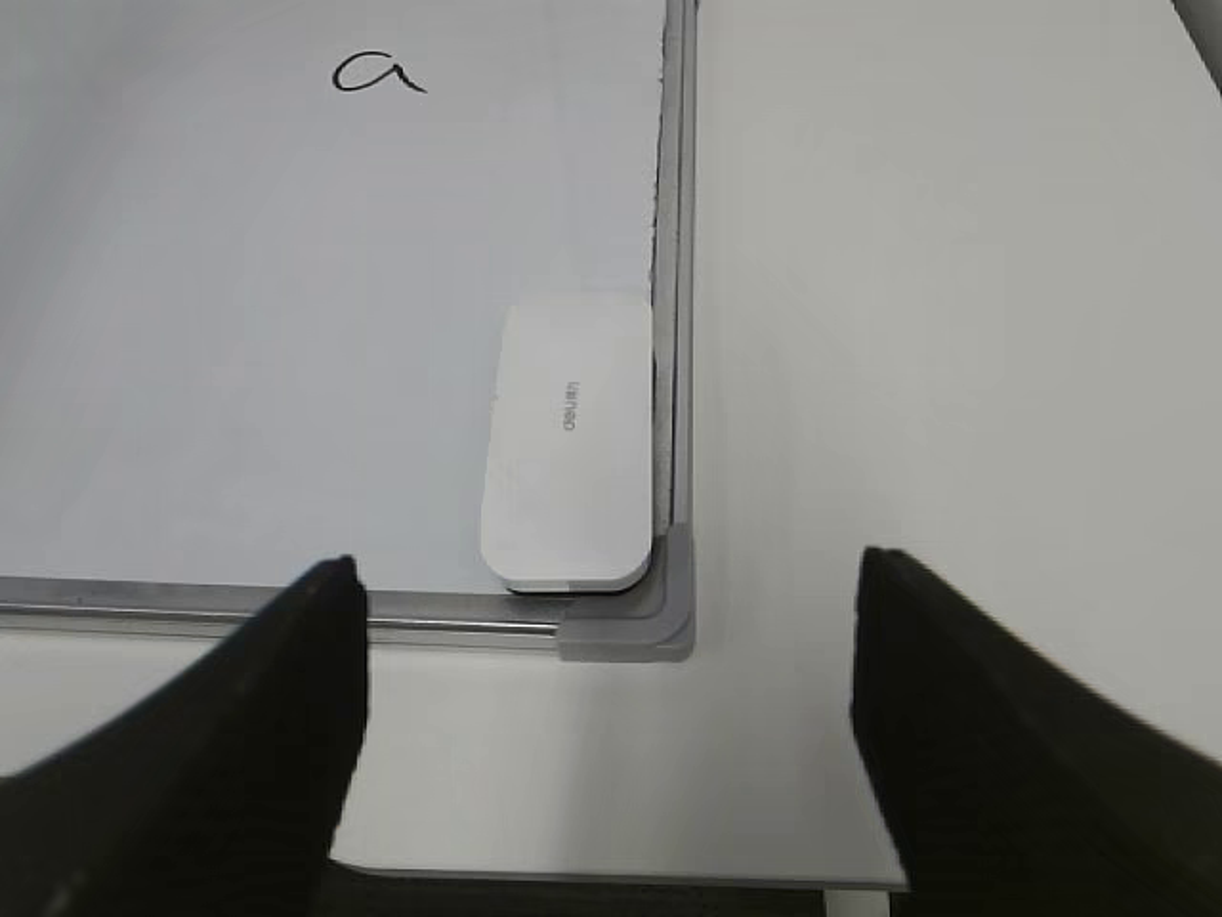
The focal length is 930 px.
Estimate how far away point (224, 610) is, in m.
0.345
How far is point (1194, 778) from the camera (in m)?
0.073
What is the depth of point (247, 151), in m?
0.492
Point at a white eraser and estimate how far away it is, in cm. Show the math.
Position in the image: (566, 520)
Opposite edges: (489, 443), (650, 443)
Size in pixels = 650 − 489 = 161 px
Real size ≈ 6.1 cm
Depth = focal length × real size ÷ size in pixels = 930 × 6.1 ÷ 161 = 35.2 cm
